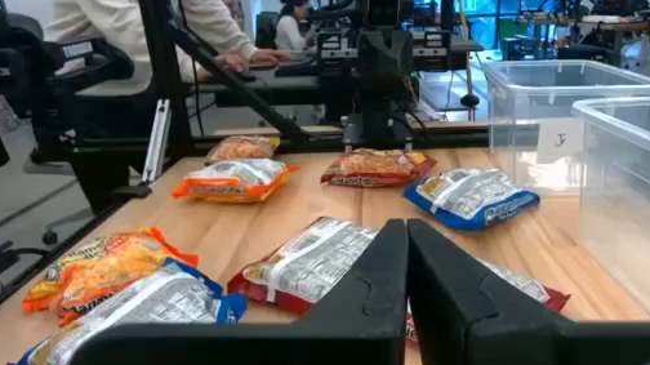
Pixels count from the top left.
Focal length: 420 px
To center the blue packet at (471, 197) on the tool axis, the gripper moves 0.11 meters right and 0.16 meters down.
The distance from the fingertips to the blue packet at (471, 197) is 0.40 meters.
